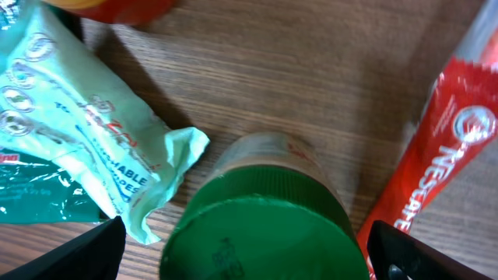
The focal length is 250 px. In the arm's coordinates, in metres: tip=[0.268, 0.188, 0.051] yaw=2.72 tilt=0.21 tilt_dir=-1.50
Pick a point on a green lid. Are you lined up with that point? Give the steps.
Green lid: at (264, 234)
Where the gripper would land: (246, 231)
Error right in the picture: about 0.008 m
Error up in the picture: about 0.016 m
Picture right, in the arm's axes = (cos(yaw), sin(yaw)) = (cos(2.72), sin(2.72)) = (-0.912, 0.409)
Picture up, in the arm's axes = (-sin(yaw), cos(yaw)) = (-0.409, -0.912)
Move = error right * picture right + error up * picture up = 0.008 * (-0.912, 0.409) + 0.016 * (-0.409, -0.912) = (-0.014, -0.011) m
Goal = tip + move = (0.268, 0.188) + (-0.014, -0.011) = (0.254, 0.177) m
Length of the move = sqrt((-0.014)^2 + (-0.011)^2) = 0.018 m
Lined up (within 0.02 m)? 0.018 < 0.02, so yes
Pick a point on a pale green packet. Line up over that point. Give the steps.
Pale green packet: at (86, 132)
Where the gripper would land: (246, 231)
Error right in the picture: about -0.081 m
Error up in the picture: about 0.031 m
Picture right, in the arm's axes = (cos(yaw), sin(yaw)) = (cos(2.72), sin(2.72)) = (-0.912, 0.409)
Picture up, in the arm's axes = (-sin(yaw), cos(yaw)) = (-0.409, -0.912)
Move = error right * picture right + error up * picture up = -0.081 * (-0.912, 0.409) + 0.031 * (-0.409, -0.912) = (0.061, -0.061) m
Goal = tip + move = (0.268, 0.188) + (0.061, -0.061) = (0.329, 0.127) m
Length of the move = sqrt(0.061^2 + (-0.061)^2) = 0.086 m
Lined up before moving (within 0.02 m)? 0.086 >= 0.02, so no
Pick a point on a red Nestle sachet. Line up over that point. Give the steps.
Red Nestle sachet: at (440, 156)
Where the gripper would land: (246, 231)
Error right in the picture: about 0.082 m
Error up in the picture: about 0.025 m
Picture right, in the arm's axes = (cos(yaw), sin(yaw)) = (cos(2.72), sin(2.72)) = (-0.912, 0.409)
Picture up, in the arm's axes = (-sin(yaw), cos(yaw)) = (-0.409, -0.912)
Move = error right * picture right + error up * picture up = 0.082 * (-0.912, 0.409) + 0.025 * (-0.409, -0.912) = (-0.085, 0.011) m
Goal = tip + move = (0.268, 0.188) + (-0.085, 0.011) = (0.183, 0.199) m
Length of the move = sqrt((-0.085)^2 + 0.011^2) = 0.086 m
Lined up before moving (within 0.02 m)? 0.086 >= 0.02, so no
